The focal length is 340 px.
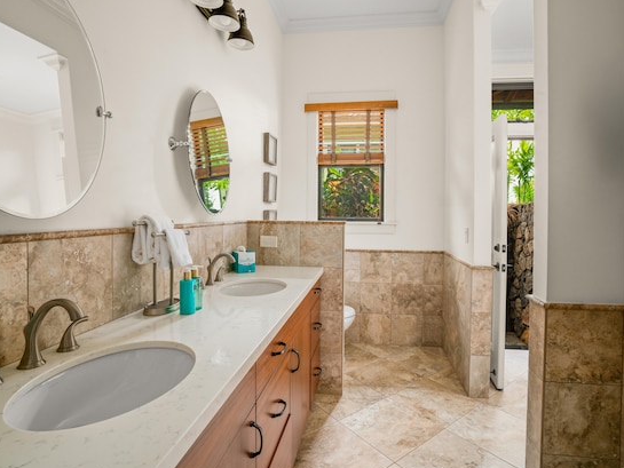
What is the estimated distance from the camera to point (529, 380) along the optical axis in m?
1.39

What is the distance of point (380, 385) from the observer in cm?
244

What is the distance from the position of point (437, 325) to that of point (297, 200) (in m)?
1.77

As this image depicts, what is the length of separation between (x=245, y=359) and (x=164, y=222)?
2.37 ft

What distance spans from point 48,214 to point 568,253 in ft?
5.60

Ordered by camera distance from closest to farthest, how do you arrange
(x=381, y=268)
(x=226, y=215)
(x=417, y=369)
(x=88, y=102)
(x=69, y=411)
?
(x=69, y=411) → (x=88, y=102) → (x=226, y=215) → (x=417, y=369) → (x=381, y=268)

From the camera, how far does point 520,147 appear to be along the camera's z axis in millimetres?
3733

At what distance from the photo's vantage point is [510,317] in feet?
11.4

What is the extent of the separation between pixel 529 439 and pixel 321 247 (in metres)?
1.42

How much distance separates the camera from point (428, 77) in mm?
3098

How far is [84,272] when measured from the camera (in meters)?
1.08

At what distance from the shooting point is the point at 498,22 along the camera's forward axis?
2.76 meters

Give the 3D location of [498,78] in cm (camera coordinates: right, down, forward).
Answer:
(175, -146, 312)

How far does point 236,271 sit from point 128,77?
1.18 metres

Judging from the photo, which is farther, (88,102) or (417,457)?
(417,457)

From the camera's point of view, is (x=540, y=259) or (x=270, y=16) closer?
(x=540, y=259)

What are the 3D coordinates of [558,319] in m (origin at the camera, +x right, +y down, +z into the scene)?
(0.93, 0.32, 1.25)

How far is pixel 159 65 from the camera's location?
4.92ft

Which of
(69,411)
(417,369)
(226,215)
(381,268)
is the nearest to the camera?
(69,411)

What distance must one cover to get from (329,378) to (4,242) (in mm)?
1948

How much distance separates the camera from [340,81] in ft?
10.7

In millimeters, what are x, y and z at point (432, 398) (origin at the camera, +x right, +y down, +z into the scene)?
(809, 1105, 2259)

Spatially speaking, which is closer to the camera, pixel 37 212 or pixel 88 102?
pixel 37 212
